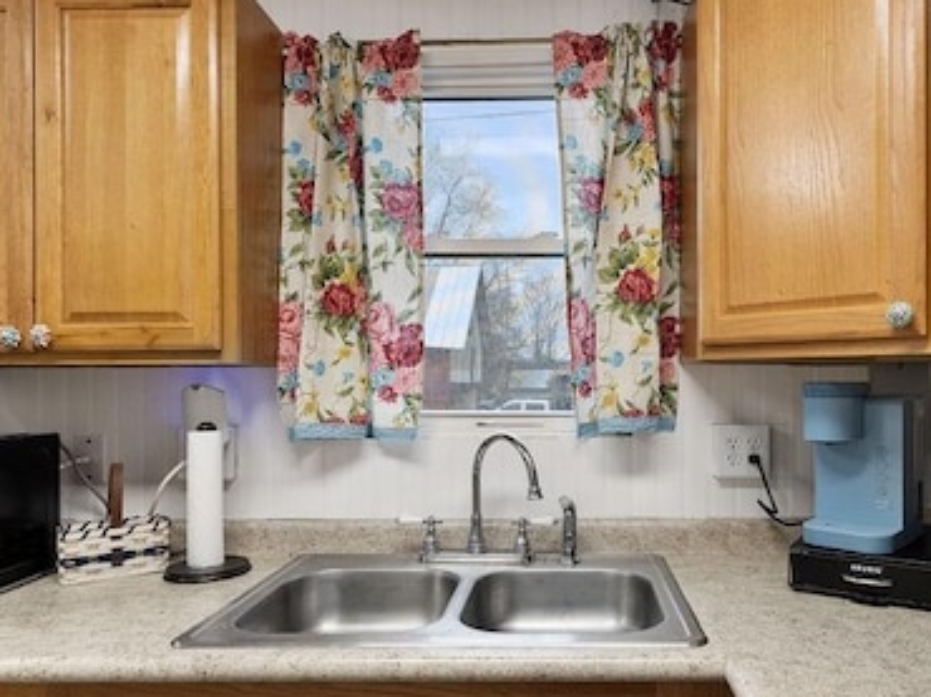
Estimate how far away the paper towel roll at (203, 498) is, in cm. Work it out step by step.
Edges: (205, 427), (205, 569)
Actual size ≈ 29.6 cm
Size in the image = 569 - 427 = 142 px
Focal length ≈ 760 px
Distance from the camera = focal length × actual size / size in the image = 760 × 29.6 / 142 = 158.4 cm
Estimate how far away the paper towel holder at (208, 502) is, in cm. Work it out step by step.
Edges: (188, 431), (221, 581)
Actual size ≈ 31.9 cm
Size in the image = √((221 - 188)² + (581 - 431)²) = 154 px
Distance from the camera = focal length × actual size / size in the image = 760 × 31.9 / 154 = 157.4 cm
